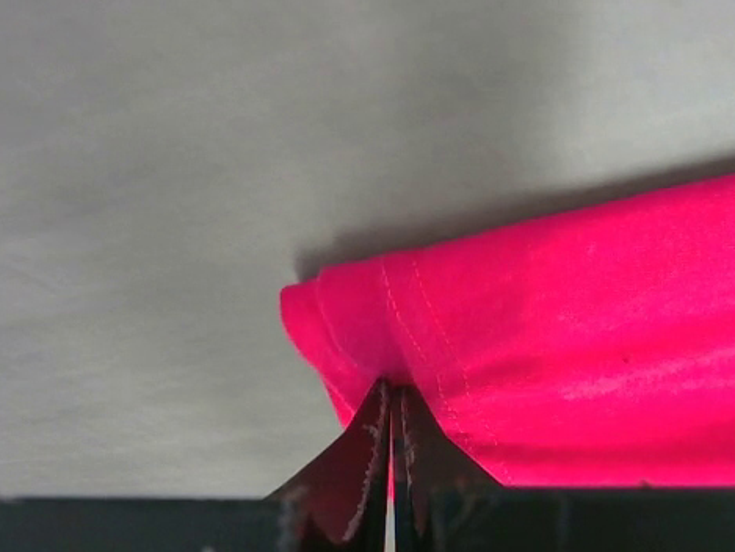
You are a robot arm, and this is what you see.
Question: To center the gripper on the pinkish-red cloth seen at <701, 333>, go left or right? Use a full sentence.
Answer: The lateral correction needed for the pinkish-red cloth seen at <701, 333> is to the right.

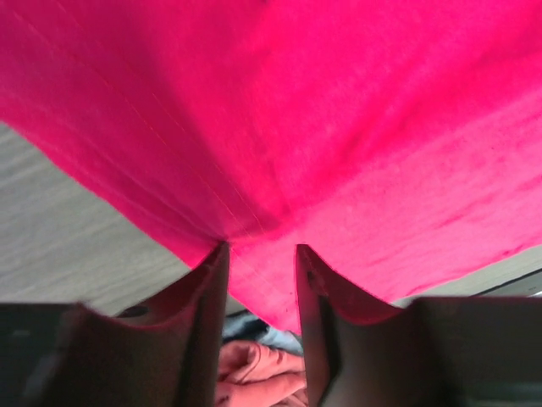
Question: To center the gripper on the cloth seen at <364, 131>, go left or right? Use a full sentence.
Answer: The lateral correction needed for the cloth seen at <364, 131> is to the right.

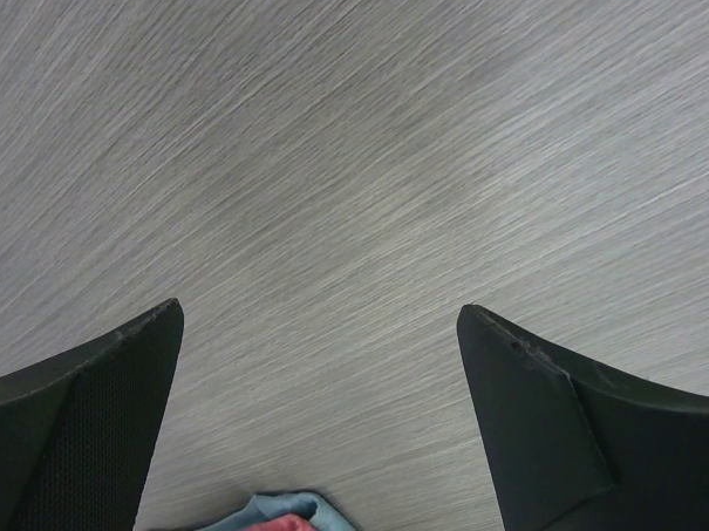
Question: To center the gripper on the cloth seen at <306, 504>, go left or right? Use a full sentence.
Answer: The lateral correction needed for the cloth seen at <306, 504> is to the left.

